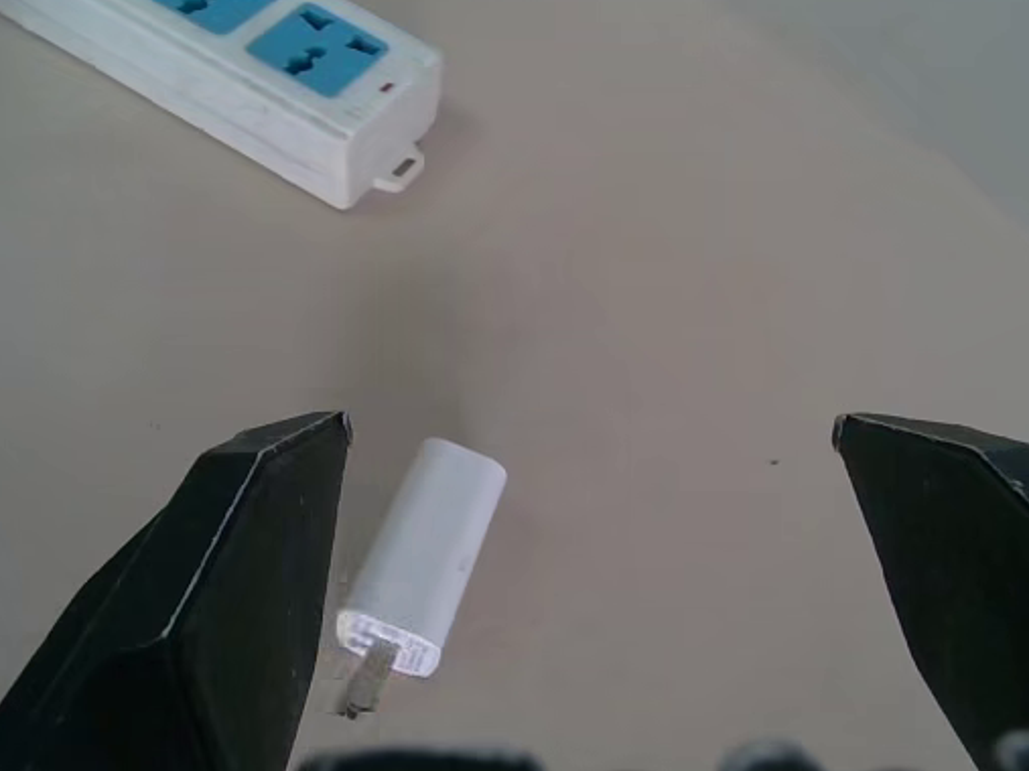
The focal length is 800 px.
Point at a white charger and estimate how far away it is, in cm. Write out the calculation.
Position in the image: (400, 613)
Opposite edges: (365, 563), (459, 598)
Size in the image = sqrt((459 - 365)^2 + (598 - 563)^2) = 100 px
Actual size: about 2.3 cm
Depth = focal length * actual size / size in the image = 800 * 2.3 / 100 = 18.4 cm
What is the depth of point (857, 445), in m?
0.099
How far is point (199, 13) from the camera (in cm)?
24.4
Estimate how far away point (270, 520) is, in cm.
7.5
